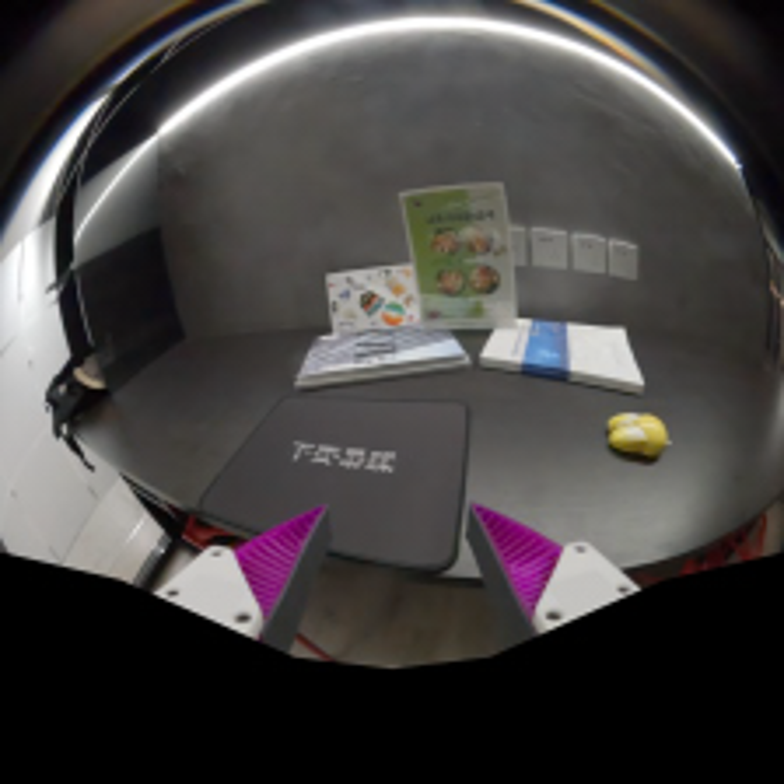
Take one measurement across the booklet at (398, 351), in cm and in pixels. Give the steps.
True size ~ 30.6 cm
Edge pixels: (303, 364), (459, 343)
Apparent size = sqrt((459 - 303)**2 + (364 - 343)**2) = 157 px
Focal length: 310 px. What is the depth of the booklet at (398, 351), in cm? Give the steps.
Distance from the camera = focal length * true size / apparent size = 310 * 30.6 / 157 = 60.4 cm
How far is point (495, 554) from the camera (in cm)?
10.1
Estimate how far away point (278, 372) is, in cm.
58.8
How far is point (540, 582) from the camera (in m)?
0.077
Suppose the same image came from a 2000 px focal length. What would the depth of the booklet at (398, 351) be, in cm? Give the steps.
Distance from the camera = focal length * true size / apparent size = 2000 * 30.6 / 157 = 389.8 cm
